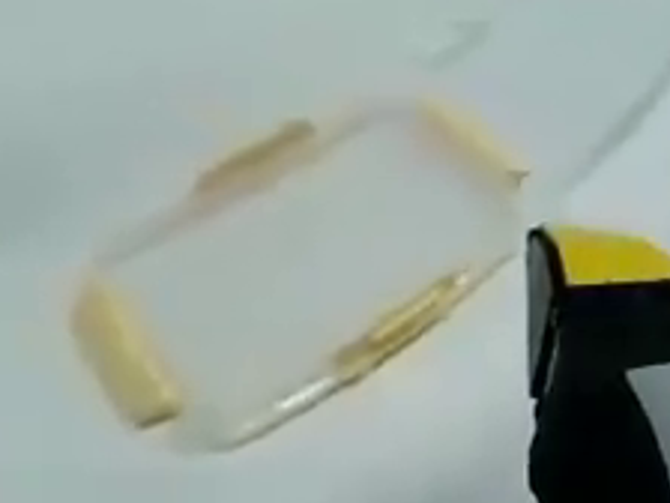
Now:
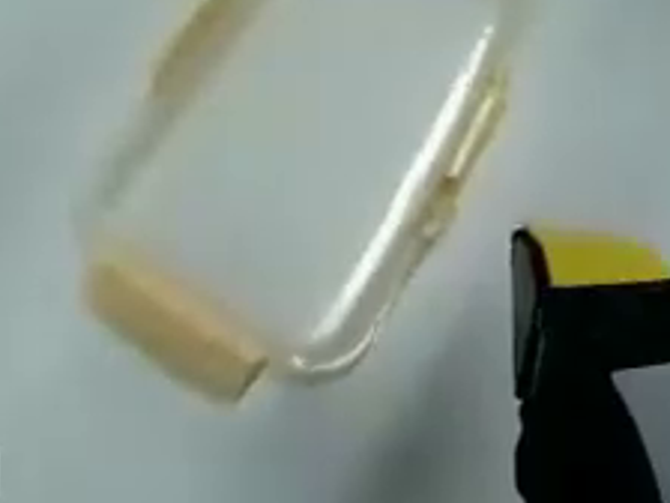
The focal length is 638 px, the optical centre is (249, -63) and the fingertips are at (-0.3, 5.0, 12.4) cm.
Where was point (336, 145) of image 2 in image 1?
[309, 284]
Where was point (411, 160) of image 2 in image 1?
[359, 318]
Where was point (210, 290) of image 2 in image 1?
[163, 346]
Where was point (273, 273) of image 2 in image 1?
[216, 354]
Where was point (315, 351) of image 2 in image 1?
[222, 418]
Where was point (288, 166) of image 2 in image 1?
[266, 284]
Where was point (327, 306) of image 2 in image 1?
[243, 390]
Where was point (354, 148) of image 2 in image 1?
[321, 291]
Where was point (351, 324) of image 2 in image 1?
[256, 410]
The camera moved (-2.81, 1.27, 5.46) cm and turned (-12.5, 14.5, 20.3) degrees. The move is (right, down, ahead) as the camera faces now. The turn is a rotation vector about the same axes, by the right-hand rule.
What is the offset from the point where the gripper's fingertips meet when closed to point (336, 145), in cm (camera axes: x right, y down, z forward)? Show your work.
Match in image 1: (309, 284)
Lens distortion: too large to triangulate
Depth by eye ≈ 21.2 cm
Right of the camera ≈ 3.0 cm
Down from the camera ≈ 7.2 cm
Offset = (right, down, depth) - fingertips = (3.0, 7.2, 21.2) - (-0.3, 5.0, 12.4) = (3.3, 2.2, 8.8) cm
Would the fingertips close on that exact spot? no
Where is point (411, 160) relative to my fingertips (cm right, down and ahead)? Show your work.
Match in image 1: (359, 318)
Lens distortion: too large to triangulate
Depth by eye ≈ 20.4 cm
Right of the camera ≈ 5.5 cm
Down from the camera ≈ 7.6 cm
Offset = (right, down, depth) - fingertips = (5.5, 7.6, 20.4) - (-0.3, 5.0, 12.4) = (5.8, 2.6, 8.0) cm
Would the fingertips close on that exact spot? no
